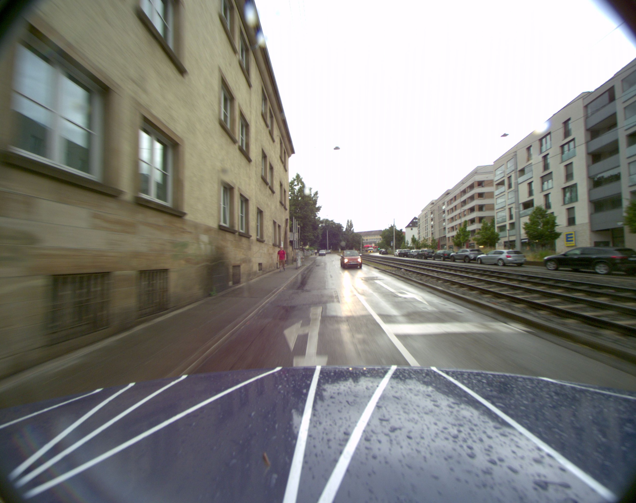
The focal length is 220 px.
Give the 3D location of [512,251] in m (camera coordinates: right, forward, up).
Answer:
(16.51, 19.06, 0.24)

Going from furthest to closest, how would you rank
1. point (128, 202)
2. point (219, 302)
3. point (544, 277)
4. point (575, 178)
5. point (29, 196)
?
point (575, 178)
point (544, 277)
point (219, 302)
point (128, 202)
point (29, 196)

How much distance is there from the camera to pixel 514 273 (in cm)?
1206

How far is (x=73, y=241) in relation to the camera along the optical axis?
10.8ft

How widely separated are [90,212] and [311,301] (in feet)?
18.7

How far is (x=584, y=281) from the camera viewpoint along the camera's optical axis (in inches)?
348

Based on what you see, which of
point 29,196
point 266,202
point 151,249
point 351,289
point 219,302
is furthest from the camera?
point 266,202

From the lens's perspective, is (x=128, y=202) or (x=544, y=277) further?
(x=544, y=277)

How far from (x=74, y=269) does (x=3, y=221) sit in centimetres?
95

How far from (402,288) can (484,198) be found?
194 ft

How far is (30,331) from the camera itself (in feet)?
9.18

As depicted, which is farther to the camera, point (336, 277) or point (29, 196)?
point (336, 277)

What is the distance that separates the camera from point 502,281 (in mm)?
9047

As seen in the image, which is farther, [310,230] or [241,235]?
[310,230]

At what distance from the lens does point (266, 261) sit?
554 inches

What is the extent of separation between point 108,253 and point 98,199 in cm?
90

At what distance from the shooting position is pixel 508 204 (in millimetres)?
41171

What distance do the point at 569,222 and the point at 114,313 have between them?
43.9 metres

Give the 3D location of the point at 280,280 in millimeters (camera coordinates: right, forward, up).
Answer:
(-2081, 12000, -1393)

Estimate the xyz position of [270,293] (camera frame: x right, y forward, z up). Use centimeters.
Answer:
(-186, 848, -148)

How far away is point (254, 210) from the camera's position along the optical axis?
11.7 metres

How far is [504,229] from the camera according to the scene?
42468 mm

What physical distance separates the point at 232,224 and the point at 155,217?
4.15m
